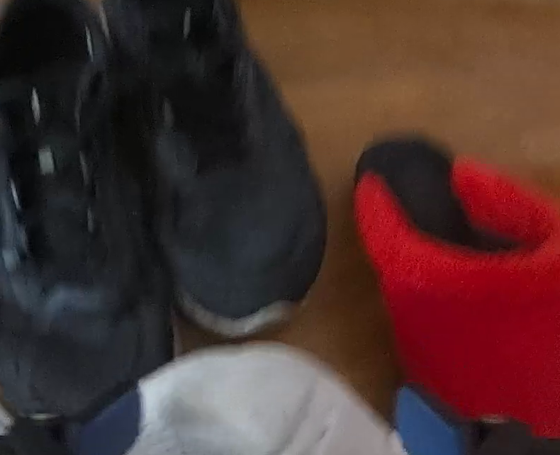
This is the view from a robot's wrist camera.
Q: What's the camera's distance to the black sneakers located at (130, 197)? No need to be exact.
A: Approx. 24 cm.
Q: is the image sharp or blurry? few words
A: Blurry, soft focus throughout
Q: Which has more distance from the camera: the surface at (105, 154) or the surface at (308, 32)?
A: The surface at (308, 32).
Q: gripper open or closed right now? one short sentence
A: The gripper is open, with its two jaws spread wide apart.
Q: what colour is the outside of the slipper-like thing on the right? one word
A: Red
